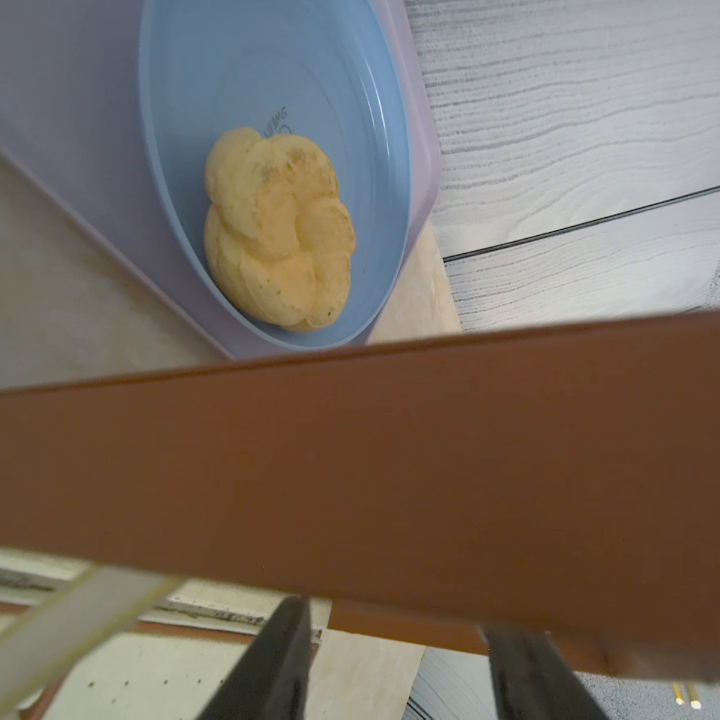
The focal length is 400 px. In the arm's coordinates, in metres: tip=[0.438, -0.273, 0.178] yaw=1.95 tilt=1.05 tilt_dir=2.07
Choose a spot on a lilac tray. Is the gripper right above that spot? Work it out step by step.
Lilac tray: pixel (31, 68)
Going straight down, the gripper lands at: (58, 438)
Gap right in the image ≈ 0.023 m (measured in the arm's xy plane; from this camera angle, the point appears left of the landing spot)
Gap up in the image ≈ 0.125 m
Image right, in the arm's axes = (cos(yaw), sin(yaw)) = (cos(1.95), sin(1.95)) = (-0.370, 0.929)
Image up, in the arm's axes = (-sin(yaw), cos(yaw)) = (-0.929, -0.370)
Move = gap right * image right + gap up * image up = 0.023 * (-0.370, 0.929) + 0.125 * (-0.929, -0.370) = (-0.125, -0.025) m
New position = tip + move = (0.438, -0.273) + (-0.125, -0.025) = (0.313, -0.298) m
Distance to move = sqrt((-0.125)^2 + (-0.025)^2) = 0.127 m
Lined up (within 0.02 m)? 0.127 >= 0.02, so no
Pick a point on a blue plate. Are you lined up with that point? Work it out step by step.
Blue plate: pixel (279, 66)
Going straight down, the gripper lands at: (58, 438)
Gap right in the image ≈ 0.135 m
Gap up in the image ≈ 0.151 m
Image right, in the arm's axes = (cos(yaw), sin(yaw)) = (cos(1.95), sin(1.95)) = (-0.370, 0.929)
Image up, in the arm's axes = (-sin(yaw), cos(yaw)) = (-0.929, -0.370)
Move = gap right * image right + gap up * image up = 0.135 * (-0.370, 0.929) + 0.151 * (-0.929, -0.370) = (-0.190, 0.070) m
New position = tip + move = (0.438, -0.273) + (-0.190, 0.070) = (0.248, -0.203) m
Distance to move = sqrt((-0.190)^2 + 0.070^2) = 0.202 m
Lined up (within 0.02 m)? 0.202 >= 0.02, so no
